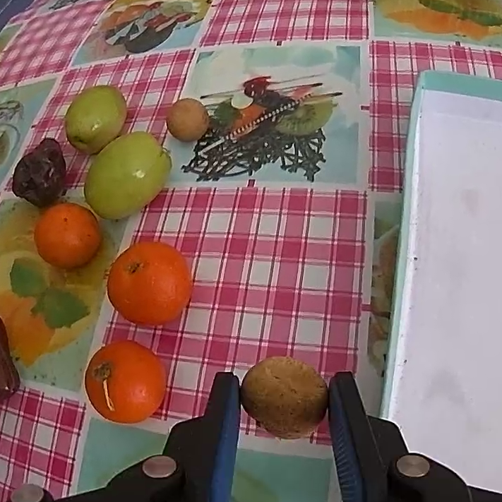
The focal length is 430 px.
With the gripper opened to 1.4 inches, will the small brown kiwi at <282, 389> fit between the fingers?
yes
